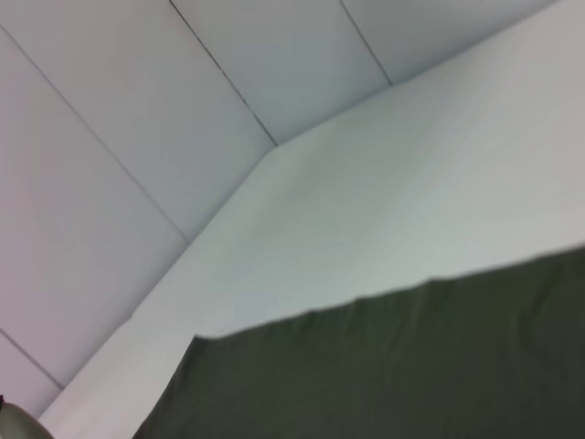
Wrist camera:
- the spot at (126, 67) z-depth: 120.4 cm
- estimated depth of the spot at (396, 395): 43.2 cm
- viewer distance to the spot at (215, 270): 97.0 cm
